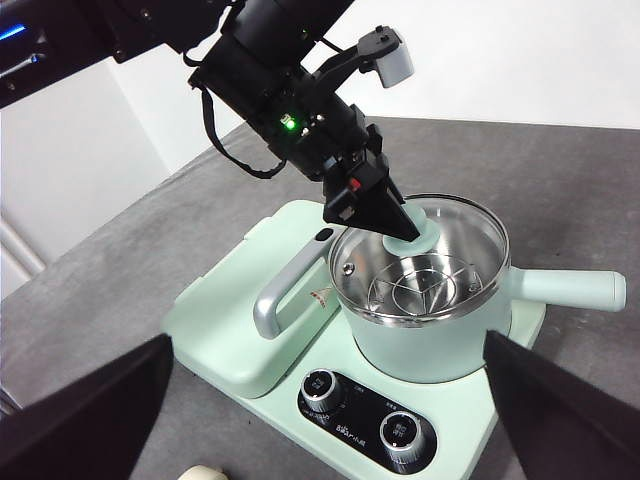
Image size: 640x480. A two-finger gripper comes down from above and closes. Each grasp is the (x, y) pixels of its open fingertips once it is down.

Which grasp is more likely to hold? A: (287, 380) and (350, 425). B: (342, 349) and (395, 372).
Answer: A

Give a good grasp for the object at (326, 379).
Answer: [[298, 371], [358, 410]]

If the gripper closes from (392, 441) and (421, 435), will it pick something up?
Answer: No

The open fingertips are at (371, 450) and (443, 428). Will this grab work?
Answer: Yes

